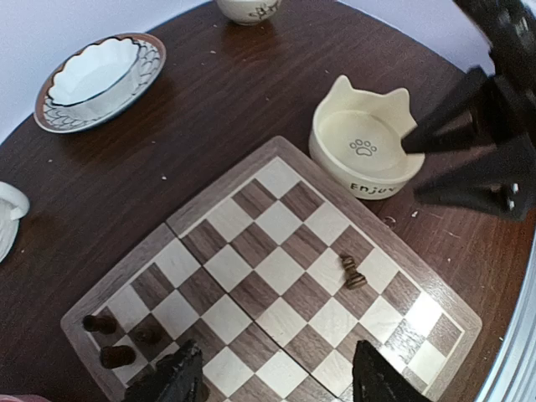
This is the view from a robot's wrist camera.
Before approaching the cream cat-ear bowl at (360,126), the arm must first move 9.7 centimeters to the right and 4.7 centimeters up.
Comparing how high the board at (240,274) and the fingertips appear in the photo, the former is higher.
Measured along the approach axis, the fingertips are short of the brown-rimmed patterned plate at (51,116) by 24.1 centimeters.
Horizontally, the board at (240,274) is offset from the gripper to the left.
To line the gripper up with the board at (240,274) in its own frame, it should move 3.1 centimeters to the left and 5.3 centimeters down.
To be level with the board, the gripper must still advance 11.8 centimeters.
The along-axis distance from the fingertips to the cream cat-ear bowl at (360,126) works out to 26.6 centimeters.
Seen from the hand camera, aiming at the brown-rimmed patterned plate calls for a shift up.
